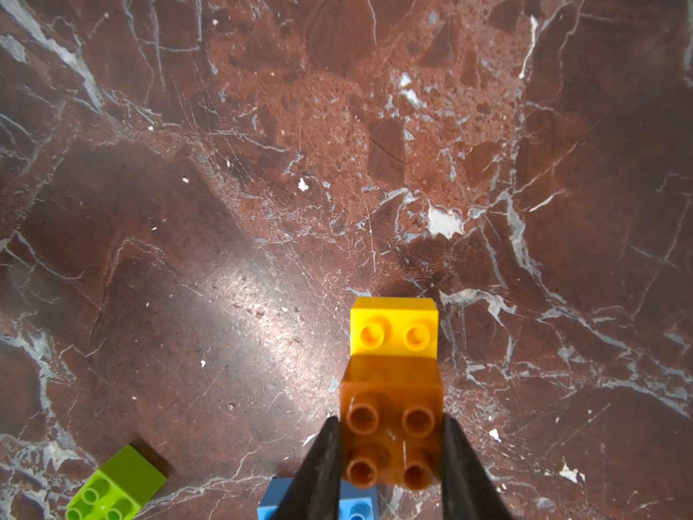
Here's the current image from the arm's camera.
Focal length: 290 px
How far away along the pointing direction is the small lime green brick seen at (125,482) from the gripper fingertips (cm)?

roughly 3.2 cm

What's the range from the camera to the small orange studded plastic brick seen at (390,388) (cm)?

roughly 8.7 cm

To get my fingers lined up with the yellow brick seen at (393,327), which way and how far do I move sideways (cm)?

right 0.1 cm

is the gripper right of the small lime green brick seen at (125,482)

yes

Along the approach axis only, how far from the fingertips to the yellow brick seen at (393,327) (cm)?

roughly 2.0 cm

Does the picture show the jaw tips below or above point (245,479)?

above

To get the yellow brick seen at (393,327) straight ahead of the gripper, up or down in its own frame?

up

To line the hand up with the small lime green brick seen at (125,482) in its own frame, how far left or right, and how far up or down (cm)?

left 15.0 cm, down 9.1 cm

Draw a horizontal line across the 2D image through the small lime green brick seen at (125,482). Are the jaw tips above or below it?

above

